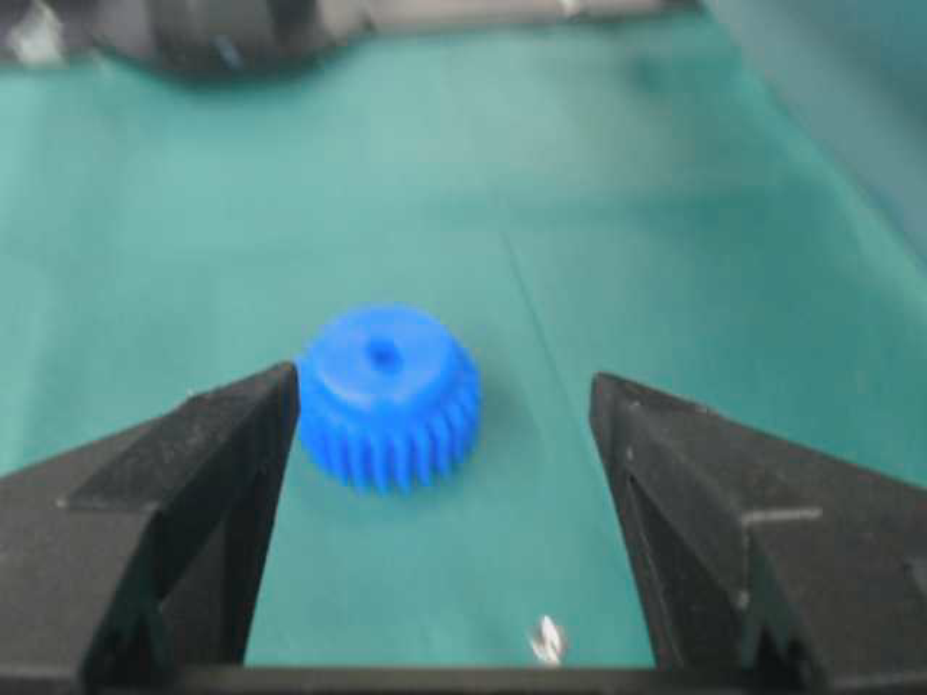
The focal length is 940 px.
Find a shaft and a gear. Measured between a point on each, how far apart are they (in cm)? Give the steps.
Shaft: pixel (545, 640), depth ≈ 34.2 cm
Gear: pixel (390, 393), depth ≈ 37.7 cm
Gap across the image ≈ 10.6 cm
Depth gap = 37.7 - 34.2 = 3.5 cm
Distance = sqrt(gap across the image^2 + depth gap^2) = sqrt(10.6^2 + 3.5^2) = 11.2 cm
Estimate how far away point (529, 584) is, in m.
0.36
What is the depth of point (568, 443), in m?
0.41
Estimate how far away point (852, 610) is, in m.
0.08
